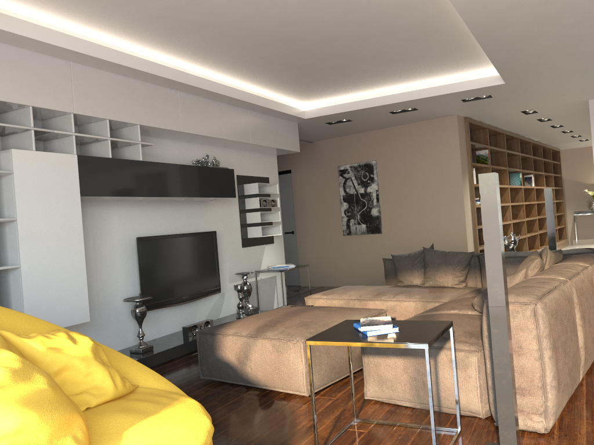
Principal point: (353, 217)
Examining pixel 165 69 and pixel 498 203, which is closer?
pixel 498 203

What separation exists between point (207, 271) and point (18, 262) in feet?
7.14

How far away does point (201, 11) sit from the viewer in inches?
144

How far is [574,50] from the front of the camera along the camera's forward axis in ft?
15.3

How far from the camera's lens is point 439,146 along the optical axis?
7.51 m

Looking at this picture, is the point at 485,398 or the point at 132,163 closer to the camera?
the point at 485,398

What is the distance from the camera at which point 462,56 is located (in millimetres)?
5215

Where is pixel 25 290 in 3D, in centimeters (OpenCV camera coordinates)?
(-224, 50, 348)

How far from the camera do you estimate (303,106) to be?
6873 mm

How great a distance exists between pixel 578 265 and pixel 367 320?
185cm

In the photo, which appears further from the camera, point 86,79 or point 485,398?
point 86,79

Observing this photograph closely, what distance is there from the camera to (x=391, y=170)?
314 inches

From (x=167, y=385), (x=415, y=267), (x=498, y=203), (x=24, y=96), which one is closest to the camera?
(x=498, y=203)

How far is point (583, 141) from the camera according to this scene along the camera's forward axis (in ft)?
39.1

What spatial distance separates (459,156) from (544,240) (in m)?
5.17

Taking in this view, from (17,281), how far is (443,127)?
223 inches

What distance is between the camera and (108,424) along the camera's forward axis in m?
1.82

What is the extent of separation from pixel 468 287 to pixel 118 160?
3.27m

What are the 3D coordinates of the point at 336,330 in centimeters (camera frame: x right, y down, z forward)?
(-8, 57, 257)

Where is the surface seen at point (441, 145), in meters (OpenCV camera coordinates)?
(1.29, -1.05, 7.50)

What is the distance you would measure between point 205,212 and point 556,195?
1002 centimetres

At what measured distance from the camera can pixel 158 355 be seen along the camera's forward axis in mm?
4362

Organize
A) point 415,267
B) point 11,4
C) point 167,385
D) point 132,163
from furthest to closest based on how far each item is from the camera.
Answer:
1. point 415,267
2. point 132,163
3. point 11,4
4. point 167,385
